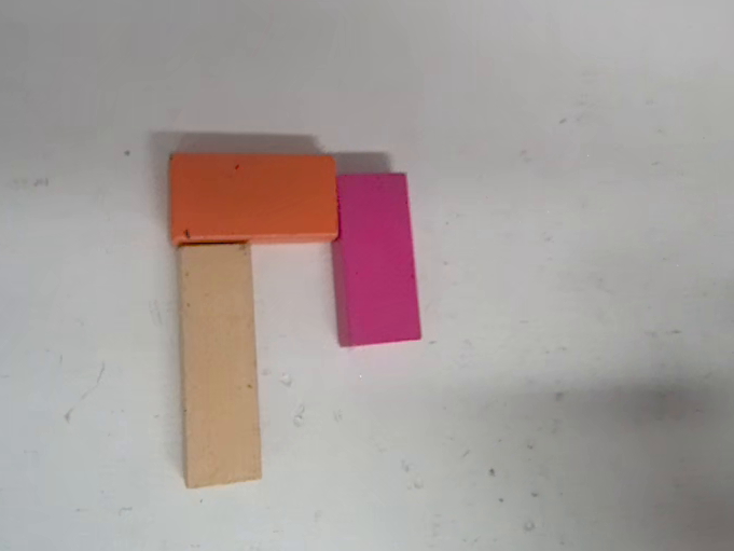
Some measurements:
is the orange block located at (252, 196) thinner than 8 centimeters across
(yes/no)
yes

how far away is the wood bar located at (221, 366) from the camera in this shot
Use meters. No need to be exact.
Maybe 0.25 meters.

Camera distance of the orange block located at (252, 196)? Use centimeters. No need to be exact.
Maybe 26 centimeters.

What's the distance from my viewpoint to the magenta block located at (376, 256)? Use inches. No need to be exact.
Maybe 11 inches.

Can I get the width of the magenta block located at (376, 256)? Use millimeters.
My estimate is 31 millimeters.

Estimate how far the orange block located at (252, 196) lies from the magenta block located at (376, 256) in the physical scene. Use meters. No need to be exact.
Straight line: 0.05 meters.

